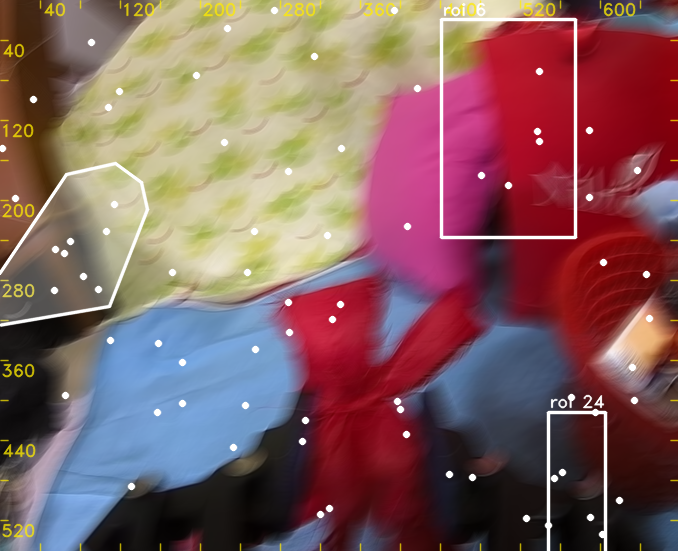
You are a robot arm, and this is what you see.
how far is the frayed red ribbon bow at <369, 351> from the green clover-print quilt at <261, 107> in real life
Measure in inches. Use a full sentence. The vector from the green clover-print quilt at <261, 107> to the frayed red ribbon bow at <369, 351> has a length of 39.2 in.
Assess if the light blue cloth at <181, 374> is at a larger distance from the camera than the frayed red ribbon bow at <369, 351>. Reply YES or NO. YES.
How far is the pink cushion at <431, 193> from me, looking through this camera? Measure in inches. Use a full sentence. The pink cushion at <431, 193> is at a depth of 18.0 in.
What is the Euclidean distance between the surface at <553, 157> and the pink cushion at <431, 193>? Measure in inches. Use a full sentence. The estimated distance from the pink cushion at <431, 193> to the surface at <553, 157> is 8.3 in.
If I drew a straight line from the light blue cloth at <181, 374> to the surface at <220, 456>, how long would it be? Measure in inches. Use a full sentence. In the real scene, the light blue cloth at <181, 374> and the surface at <220, 456> are separated by 10.3 in, point to point.
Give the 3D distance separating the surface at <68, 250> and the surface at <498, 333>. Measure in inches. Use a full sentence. A straight line from the surface at <68, 250> to the surface at <498, 333> would be 45.1 in long.
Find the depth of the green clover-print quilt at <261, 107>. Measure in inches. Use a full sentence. Relative to the camera, the green clover-print quilt at <261, 107> sits at a depth of 36.3 in.
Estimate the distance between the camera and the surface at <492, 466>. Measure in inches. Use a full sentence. The range from the camera to the surface at <492, 466> is 2.7 in.
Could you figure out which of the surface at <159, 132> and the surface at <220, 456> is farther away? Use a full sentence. Of the pair the surface at <159, 132> and the surface at <220, 456>, the one farther out is the surface at <159, 132>.
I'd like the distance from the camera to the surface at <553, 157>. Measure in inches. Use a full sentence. The surface at <553, 157> appears at a camera distance of 10.0 in.
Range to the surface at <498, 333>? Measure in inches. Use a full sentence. The surface at <498, 333> has a depth from the camera of 14.8 in.
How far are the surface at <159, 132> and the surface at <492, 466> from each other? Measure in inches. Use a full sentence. The estimated distance from the surface at <492, 466> to the surface at <159, 132> is 44.3 in.
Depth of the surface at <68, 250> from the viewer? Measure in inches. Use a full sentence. Judging by eye, the surface at <68, 250> is 33.0 in from the camera.
